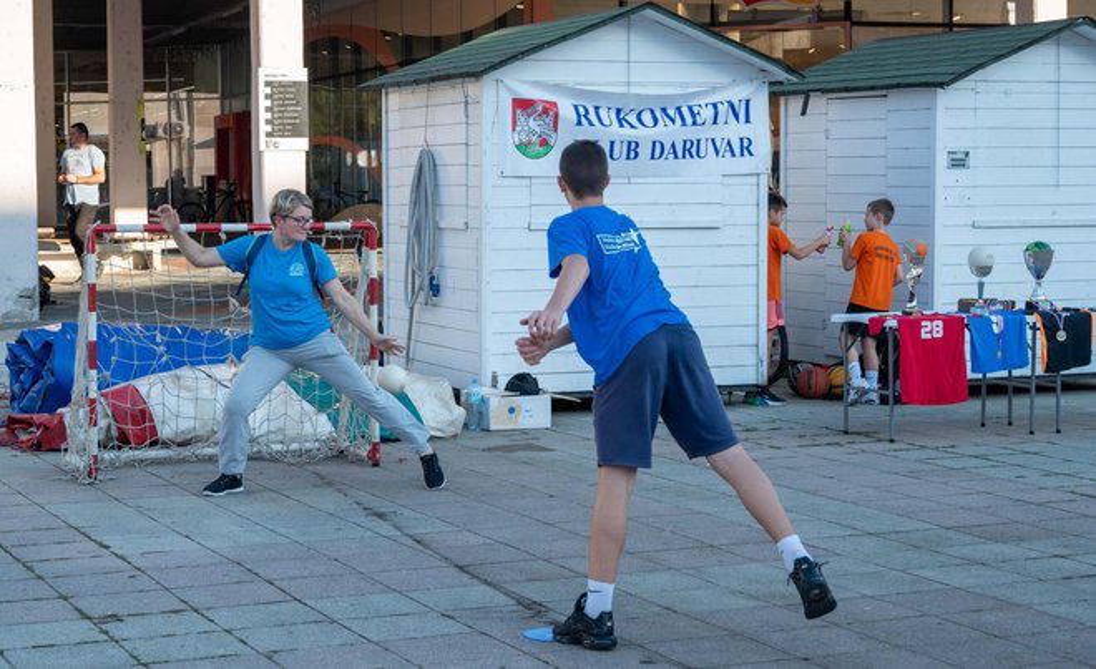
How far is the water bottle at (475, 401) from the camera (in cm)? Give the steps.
Endpoints: (474, 378), (474, 431)
Actual size ≈ 35.0 cm
Apparent size = 431 - 378 = 53 px
Focal length ≈ 1790 px
Depth = focal length * actual size / apparent size = 1790 * 35.0 / 53 = 1182.1 cm
